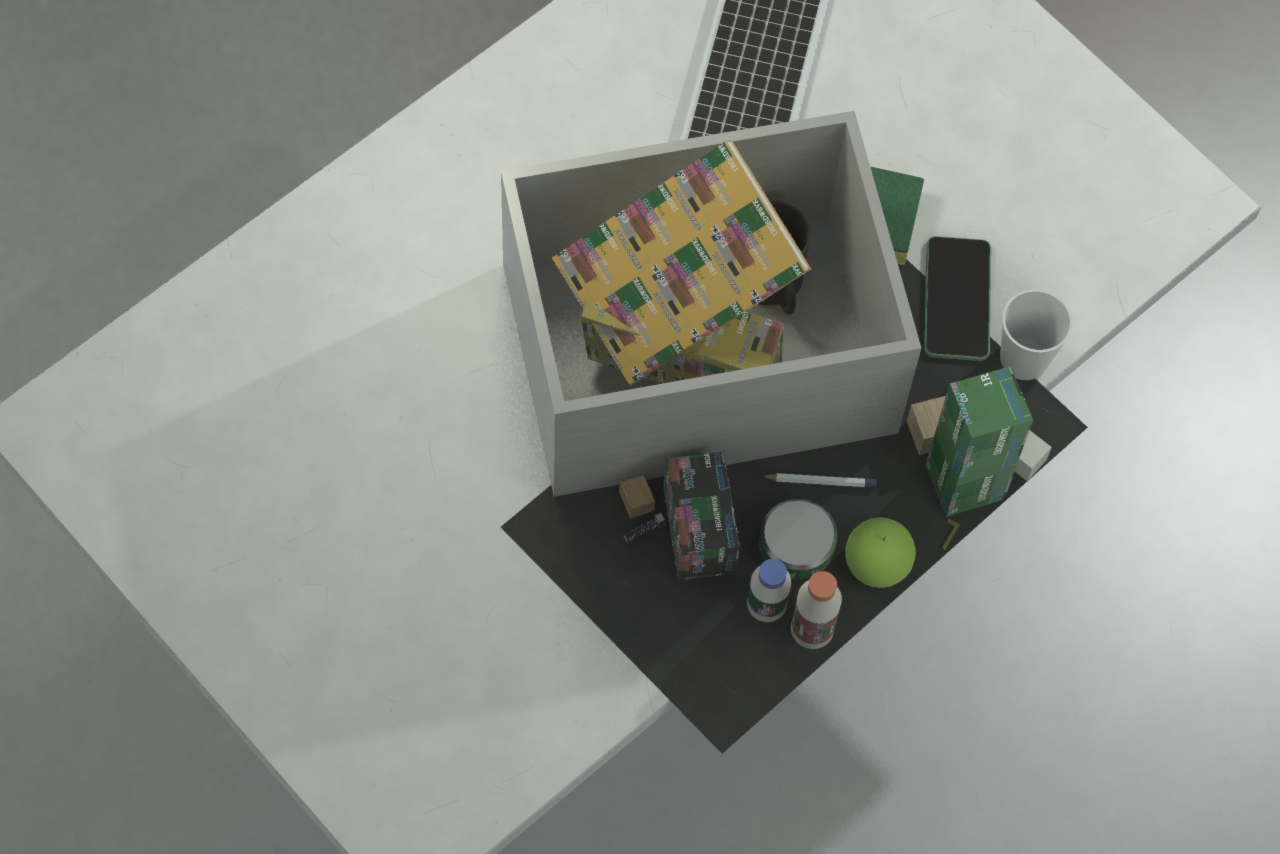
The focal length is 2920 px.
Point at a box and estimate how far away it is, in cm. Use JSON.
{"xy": [701, 515], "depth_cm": 318.5}
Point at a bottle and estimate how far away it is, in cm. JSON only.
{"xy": [769, 591], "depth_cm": 315.4}
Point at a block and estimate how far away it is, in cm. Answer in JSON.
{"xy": [637, 496], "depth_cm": 324.9}
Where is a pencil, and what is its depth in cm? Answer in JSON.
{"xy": [822, 480], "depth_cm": 328.5}
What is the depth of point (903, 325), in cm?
313.3
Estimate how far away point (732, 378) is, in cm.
310.1
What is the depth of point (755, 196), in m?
3.100
